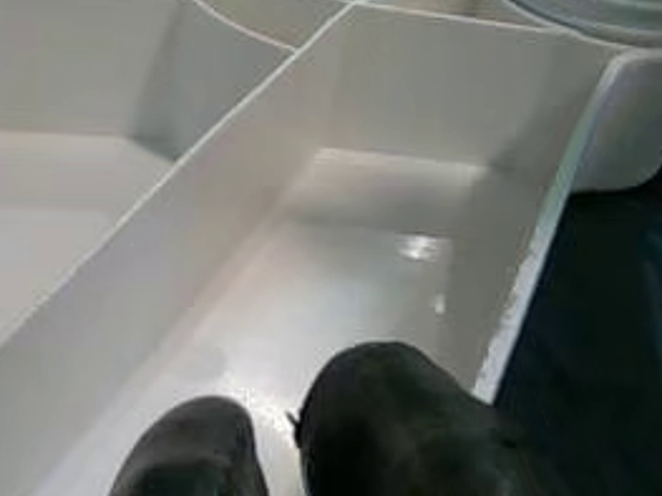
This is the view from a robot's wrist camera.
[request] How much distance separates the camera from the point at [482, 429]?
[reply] The depth is 0.078 metres.
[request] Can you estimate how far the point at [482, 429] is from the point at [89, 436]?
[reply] I get 0.085 metres.
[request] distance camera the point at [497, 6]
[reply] Around 0.249 metres.
